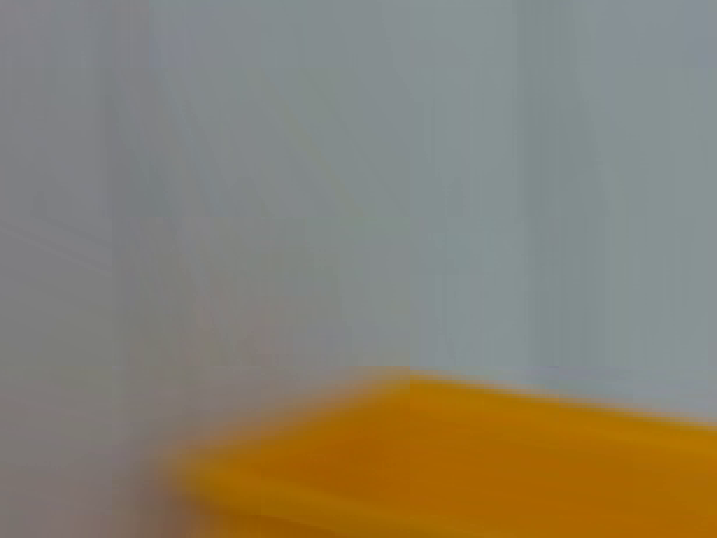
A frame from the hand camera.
What's the straight distance from the point at (601, 192) over to the point at (66, 504)? Answer in cm.
=> 46.1 centimetres
closer to camera: the point at (541, 147) or the point at (238, 462)?
=> the point at (238, 462)
how far away is the point at (348, 425) from the camera in this shot
Answer in cm.
=> 53.5 centimetres
Does the point at (180, 196) appear deeper in the image than the point at (373, 22)? True or false?
=> false
Please tell me the depth of the point at (601, 192) as seen from the camera. Answer in cm.
=> 83.7 centimetres
